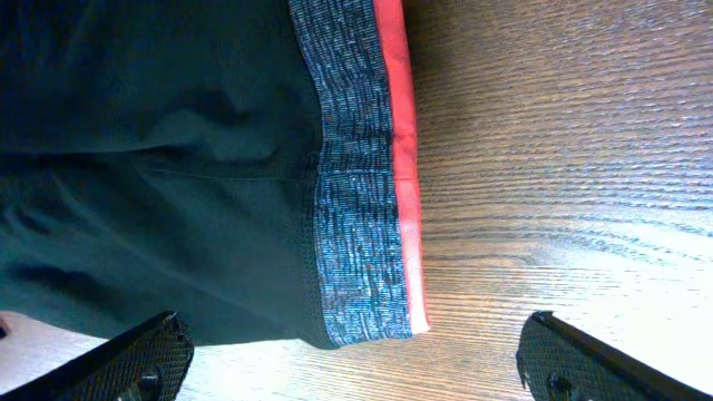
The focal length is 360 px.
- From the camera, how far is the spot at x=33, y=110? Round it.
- roughly 22 centimeters
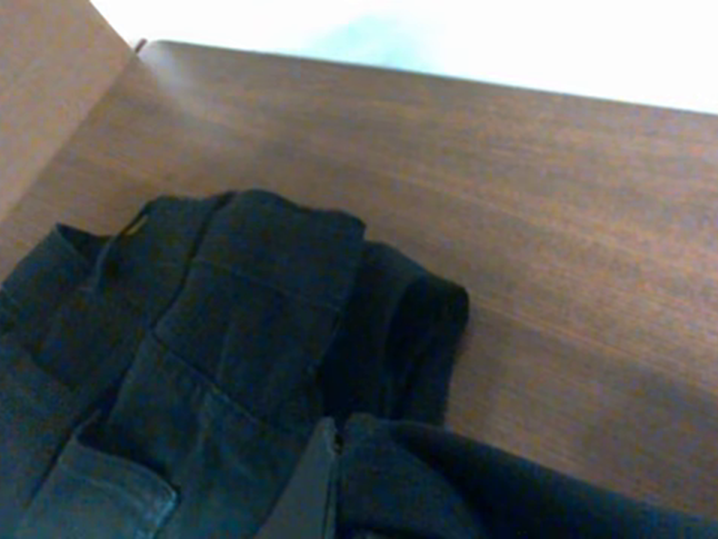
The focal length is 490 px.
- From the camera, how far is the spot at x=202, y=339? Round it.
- roughly 19 centimeters
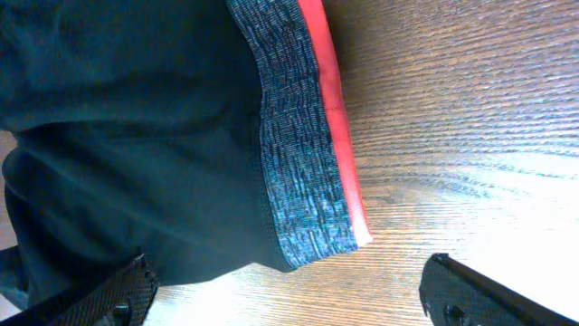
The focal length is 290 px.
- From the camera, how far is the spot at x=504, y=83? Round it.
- roughly 13 centimeters
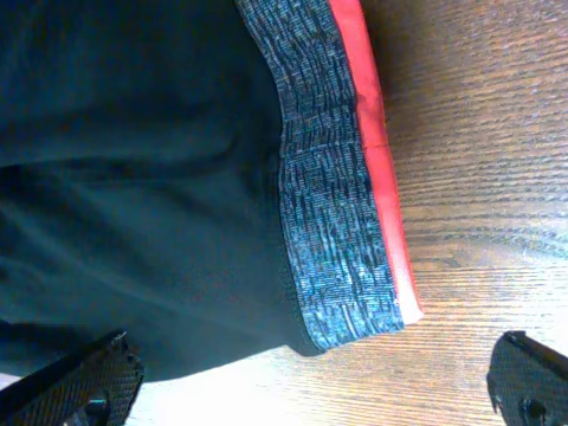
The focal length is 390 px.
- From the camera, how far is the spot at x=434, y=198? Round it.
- roughly 15 centimeters
